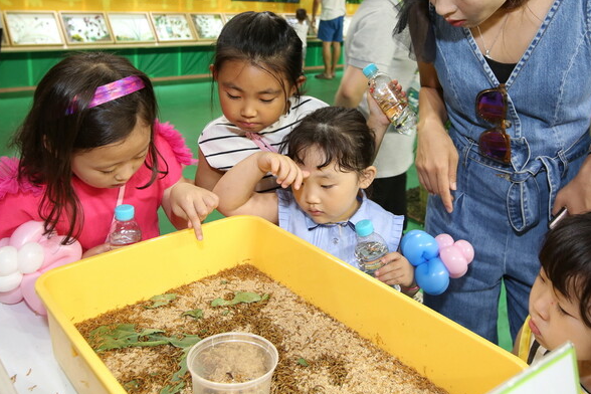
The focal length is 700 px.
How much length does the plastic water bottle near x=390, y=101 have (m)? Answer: 0.173 meters
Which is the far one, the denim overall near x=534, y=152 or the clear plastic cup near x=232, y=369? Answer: the denim overall
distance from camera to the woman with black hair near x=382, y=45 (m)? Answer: 1.790 meters
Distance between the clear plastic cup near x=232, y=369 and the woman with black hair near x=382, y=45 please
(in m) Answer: 1.079 meters
